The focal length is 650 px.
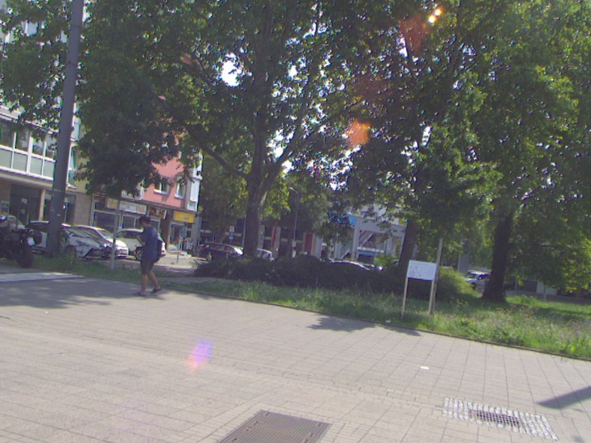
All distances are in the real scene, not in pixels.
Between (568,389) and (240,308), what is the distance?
6.60 metres

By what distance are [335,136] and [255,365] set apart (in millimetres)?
29954

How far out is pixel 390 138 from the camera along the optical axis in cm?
2634

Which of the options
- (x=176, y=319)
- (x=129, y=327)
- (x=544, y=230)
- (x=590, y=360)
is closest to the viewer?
(x=129, y=327)

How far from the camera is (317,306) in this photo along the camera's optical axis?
1465 cm

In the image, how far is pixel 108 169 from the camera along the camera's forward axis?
1834 cm

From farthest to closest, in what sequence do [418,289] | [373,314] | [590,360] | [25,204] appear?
[25,204]
[418,289]
[373,314]
[590,360]

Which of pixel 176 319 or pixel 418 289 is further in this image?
pixel 418 289

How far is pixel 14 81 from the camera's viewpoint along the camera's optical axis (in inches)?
830

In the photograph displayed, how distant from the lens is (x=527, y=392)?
8.88 meters

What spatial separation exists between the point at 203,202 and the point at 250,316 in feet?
171

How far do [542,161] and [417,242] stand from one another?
9806 mm

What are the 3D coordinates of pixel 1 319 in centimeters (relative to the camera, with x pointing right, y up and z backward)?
(-437, -140, -931)

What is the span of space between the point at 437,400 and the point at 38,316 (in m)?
6.10

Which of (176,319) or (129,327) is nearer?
(129,327)

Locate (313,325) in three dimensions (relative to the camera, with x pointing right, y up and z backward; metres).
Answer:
(0.33, -1.93, -12.40)

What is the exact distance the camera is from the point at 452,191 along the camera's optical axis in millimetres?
16251

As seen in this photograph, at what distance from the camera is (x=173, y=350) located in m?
8.53

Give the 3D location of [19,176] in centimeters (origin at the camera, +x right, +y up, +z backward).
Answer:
(-1367, 214, -3138)

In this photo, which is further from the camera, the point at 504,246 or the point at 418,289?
the point at 504,246

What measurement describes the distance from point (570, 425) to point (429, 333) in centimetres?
616

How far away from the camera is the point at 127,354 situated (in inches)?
307

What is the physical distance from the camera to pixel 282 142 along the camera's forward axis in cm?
3448
